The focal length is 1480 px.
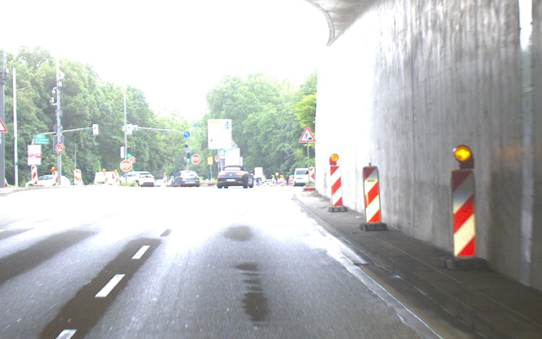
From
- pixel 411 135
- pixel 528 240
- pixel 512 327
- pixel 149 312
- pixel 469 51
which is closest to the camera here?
pixel 512 327

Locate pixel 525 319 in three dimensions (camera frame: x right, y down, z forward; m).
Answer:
(2.05, 1.20, 11.95)

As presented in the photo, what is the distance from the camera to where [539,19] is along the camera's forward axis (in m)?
15.1

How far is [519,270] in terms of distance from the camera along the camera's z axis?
1639 cm

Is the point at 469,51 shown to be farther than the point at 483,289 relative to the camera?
Yes

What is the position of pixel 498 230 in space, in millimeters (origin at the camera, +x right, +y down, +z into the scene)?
(2681, 711, 17490)

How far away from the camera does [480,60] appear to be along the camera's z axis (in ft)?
61.4

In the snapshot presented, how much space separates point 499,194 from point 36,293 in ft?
18.4

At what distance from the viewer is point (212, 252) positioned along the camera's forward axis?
22339mm

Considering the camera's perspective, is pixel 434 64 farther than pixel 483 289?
Yes

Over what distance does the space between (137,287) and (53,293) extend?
1031 mm

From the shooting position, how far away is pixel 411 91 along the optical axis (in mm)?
26910

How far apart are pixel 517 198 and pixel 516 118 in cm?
91

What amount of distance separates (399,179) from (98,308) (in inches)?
613

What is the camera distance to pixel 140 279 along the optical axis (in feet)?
58.5

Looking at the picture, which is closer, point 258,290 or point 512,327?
point 512,327

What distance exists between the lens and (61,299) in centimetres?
1526

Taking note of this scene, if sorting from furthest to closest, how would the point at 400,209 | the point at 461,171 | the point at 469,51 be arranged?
1. the point at 400,209
2. the point at 461,171
3. the point at 469,51

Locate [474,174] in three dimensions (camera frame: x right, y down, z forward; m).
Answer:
(2.42, 0.06, 17.59)

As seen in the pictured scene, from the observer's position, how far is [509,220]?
17.1 metres

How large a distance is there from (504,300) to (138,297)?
13.1 feet

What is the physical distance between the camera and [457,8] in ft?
68.1

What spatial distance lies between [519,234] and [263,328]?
4632mm
